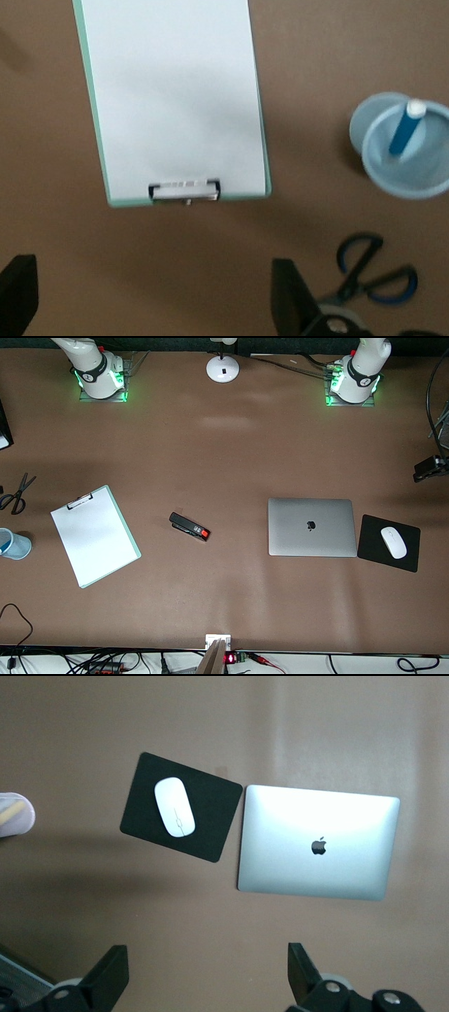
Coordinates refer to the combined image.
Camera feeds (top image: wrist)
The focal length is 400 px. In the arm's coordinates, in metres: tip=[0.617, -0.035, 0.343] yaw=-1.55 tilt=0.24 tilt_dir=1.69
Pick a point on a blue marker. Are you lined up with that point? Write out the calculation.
Blue marker: pixel (406, 130)
Spot straight below the gripper: (237, 133)
Error right in the picture ≈ 0.162 m
Error up in the picture ≈ 0.022 m
Picture right, in the arm's axes = (cos(yaw), sin(yaw)) = (cos(-1.55), sin(-1.55)) = (0.021, -1.000)
Picture up, in the arm's axes = (-sin(yaw), cos(yaw)) = (1.000, 0.021)
Move = error right × picture right + error up × picture up = 0.162 × (0.021, -1.000) + 0.022 × (1.000, 0.021) = (0.025, -0.162) m
Target = tip + move = (0.617, -0.035) + (0.025, -0.162) = (0.642, -0.197) m
Length of the move = √(0.025² + (-0.162)²) = 0.164 m
Lined up (within 0.02 m)? 0.164 ≥ 0.02, so no
